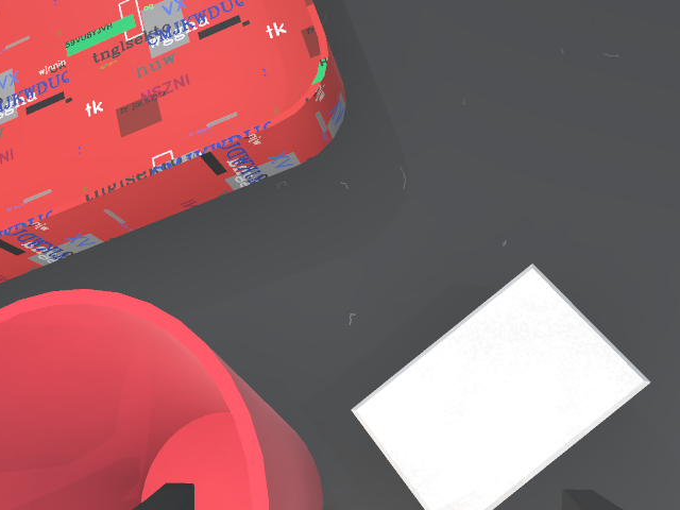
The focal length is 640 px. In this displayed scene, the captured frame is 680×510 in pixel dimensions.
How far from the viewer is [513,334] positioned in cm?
16.9

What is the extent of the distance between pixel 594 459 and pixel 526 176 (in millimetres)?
89

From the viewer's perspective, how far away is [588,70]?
8.80 inches

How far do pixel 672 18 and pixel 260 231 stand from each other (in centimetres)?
15.7

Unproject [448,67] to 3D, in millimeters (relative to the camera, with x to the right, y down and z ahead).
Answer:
(39, -68, 235)

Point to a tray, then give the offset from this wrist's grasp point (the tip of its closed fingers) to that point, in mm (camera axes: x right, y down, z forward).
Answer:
(65, 129), offset (-122, -105, 124)

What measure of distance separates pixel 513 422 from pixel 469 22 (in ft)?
0.49

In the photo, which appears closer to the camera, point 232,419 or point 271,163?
point 232,419

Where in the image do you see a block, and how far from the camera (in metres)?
(497, 397), 0.164 metres

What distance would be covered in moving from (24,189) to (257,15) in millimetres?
118

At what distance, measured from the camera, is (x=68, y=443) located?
17.2cm

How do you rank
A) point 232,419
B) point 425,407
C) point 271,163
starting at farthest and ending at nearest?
point 271,163 → point 232,419 → point 425,407

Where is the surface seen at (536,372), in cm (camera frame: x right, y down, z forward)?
(4.9, 2.9, 16.5)

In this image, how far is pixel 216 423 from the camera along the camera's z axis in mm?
207

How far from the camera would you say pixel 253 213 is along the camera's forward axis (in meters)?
0.23

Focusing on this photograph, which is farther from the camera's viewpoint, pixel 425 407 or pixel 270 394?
pixel 270 394

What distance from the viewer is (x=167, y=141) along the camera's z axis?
0.25 meters

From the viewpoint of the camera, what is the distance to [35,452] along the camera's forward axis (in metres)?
0.16

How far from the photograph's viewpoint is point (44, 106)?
0.880 ft
